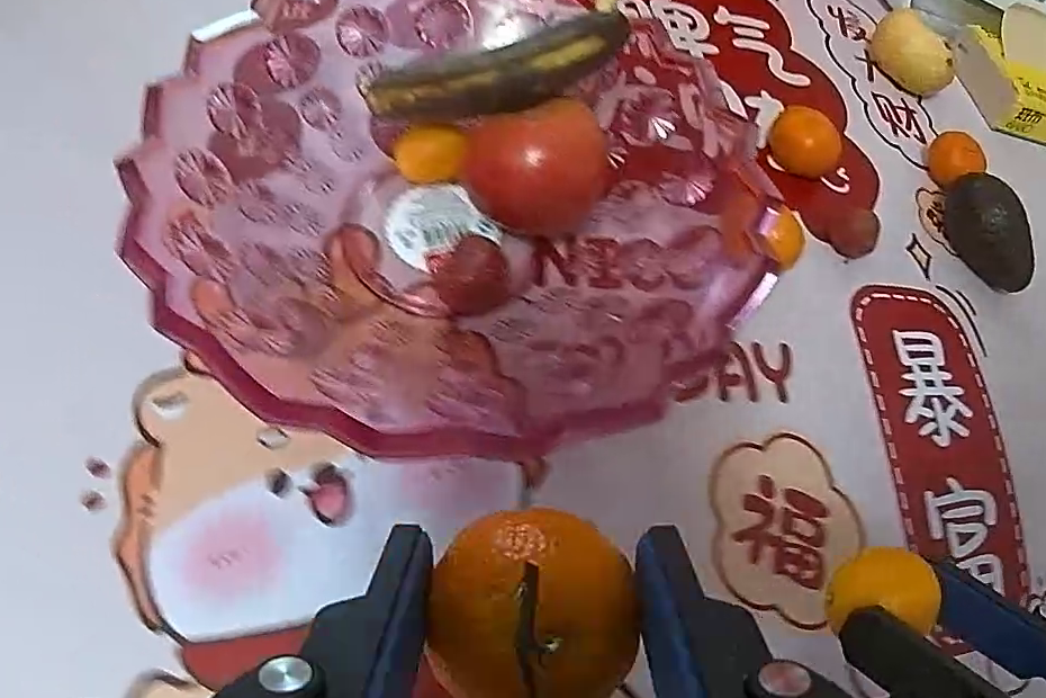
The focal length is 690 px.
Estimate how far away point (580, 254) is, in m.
0.331
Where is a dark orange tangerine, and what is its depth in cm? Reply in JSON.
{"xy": [533, 632], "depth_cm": 10.3}
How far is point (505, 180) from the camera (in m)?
0.284
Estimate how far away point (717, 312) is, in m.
0.253
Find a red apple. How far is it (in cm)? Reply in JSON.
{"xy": [535, 162], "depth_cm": 28.1}
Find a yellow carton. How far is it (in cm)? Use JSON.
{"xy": [1027, 78], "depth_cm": 44.0}
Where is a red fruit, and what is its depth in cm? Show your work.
Position in the image: (468, 274)
Endpoints: (436, 297), (506, 258)
Apparent size = √((506 - 436)² + (297 - 258)²) = 80 px
True size ≈ 3.4 cm
Depth = focal length × true size / apparent size = 690 × 3.4 / 80 = 29.3 cm
